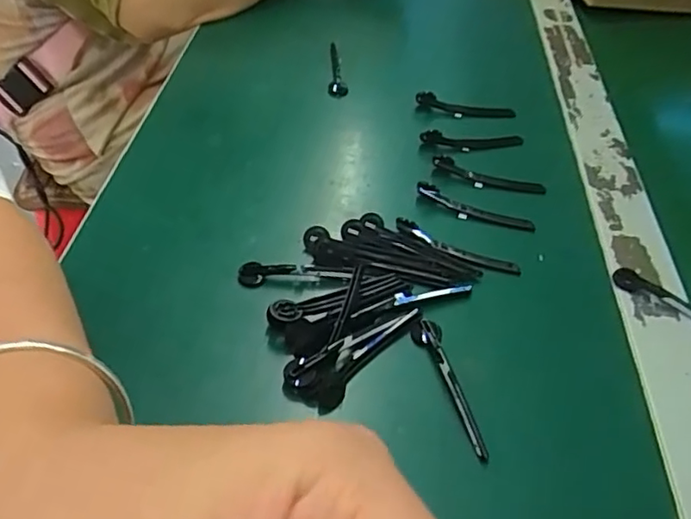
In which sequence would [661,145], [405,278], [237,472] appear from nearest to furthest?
[237,472], [405,278], [661,145]

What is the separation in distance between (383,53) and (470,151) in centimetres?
27.7

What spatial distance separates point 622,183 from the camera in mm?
395

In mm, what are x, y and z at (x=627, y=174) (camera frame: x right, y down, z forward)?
(190, -57, 402)

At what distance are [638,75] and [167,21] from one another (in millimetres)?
520

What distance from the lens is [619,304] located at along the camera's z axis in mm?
324

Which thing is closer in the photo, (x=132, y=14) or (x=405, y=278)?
(x=405, y=278)

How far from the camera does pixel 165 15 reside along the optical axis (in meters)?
0.485

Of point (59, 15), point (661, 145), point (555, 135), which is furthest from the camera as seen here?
point (661, 145)

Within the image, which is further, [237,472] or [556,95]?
[556,95]

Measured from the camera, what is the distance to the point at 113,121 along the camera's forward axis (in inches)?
26.99

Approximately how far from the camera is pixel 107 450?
0.422ft

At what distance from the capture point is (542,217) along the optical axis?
1.189 feet

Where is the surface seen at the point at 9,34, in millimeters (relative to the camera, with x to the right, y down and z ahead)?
(-349, -234, 621)

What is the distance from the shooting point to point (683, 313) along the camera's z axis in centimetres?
31.9

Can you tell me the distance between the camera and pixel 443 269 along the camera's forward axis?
0.324 metres

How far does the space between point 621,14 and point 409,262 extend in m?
0.445

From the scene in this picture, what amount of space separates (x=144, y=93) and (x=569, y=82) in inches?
18.85

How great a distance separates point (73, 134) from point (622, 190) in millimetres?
583

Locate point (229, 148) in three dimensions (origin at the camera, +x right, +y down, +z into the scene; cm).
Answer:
(-7.9, -7.5, 40.6)

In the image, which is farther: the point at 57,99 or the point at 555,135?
the point at 57,99

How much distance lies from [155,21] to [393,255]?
0.312 metres

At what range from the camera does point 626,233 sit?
36.2cm
